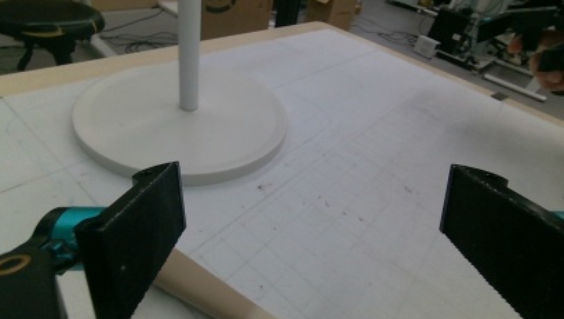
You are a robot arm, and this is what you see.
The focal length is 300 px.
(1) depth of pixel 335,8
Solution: 273.2 cm
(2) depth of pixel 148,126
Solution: 27.3 cm
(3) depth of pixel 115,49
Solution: 178.0 cm
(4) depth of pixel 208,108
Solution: 31.5 cm
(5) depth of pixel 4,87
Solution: 31.0 cm
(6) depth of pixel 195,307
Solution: 16.9 cm
